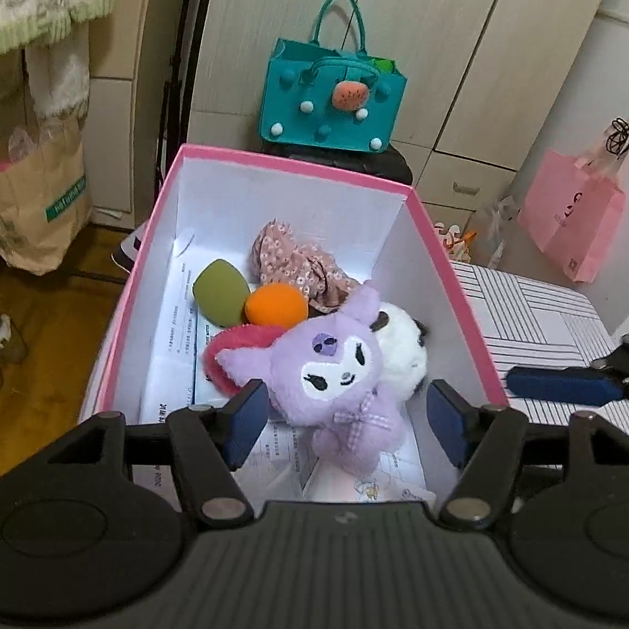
Operator: Is the pink paper bag seen at (572,220) or is the orange ball the farther one from the camera?
Robot: The pink paper bag.
Operator: Distance of the pink box from the lens (cm)?
Robot: Roughly 34.6 centimeters.
Operator: Next: the teal felt bag seen at (332,96) or the green sponge, which is closer to the camera?
Robot: The green sponge.
Operator: Estimate the orange ball's real width, not how big it looks in the image. Answer in cm.
Robot: Roughly 4.3 centimeters.
Operator: The purple plush doll or the floral scrunchie, which one's closer?
Robot: The purple plush doll.
Operator: From the camera, how far is the white plush (cm)?
Robot: Roughly 27.1 centimeters.
